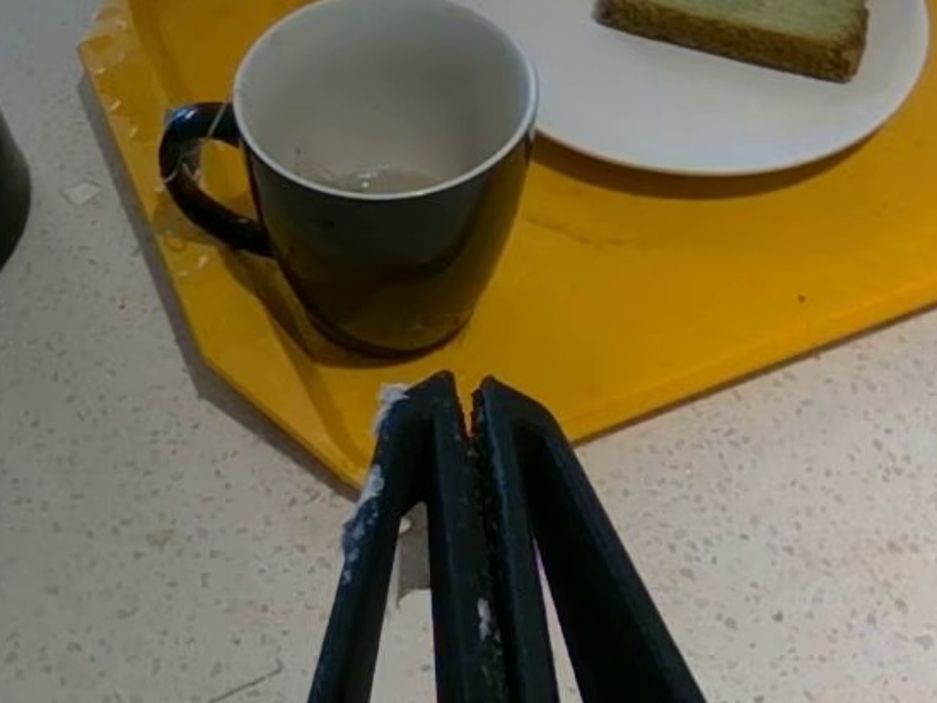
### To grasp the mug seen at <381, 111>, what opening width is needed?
~0.101 meters.

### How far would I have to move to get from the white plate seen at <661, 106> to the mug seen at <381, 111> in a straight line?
~0.141 meters.

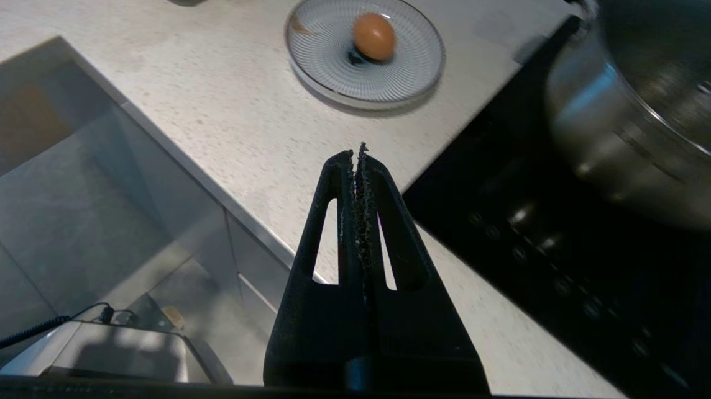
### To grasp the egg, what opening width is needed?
~0.046 meters.

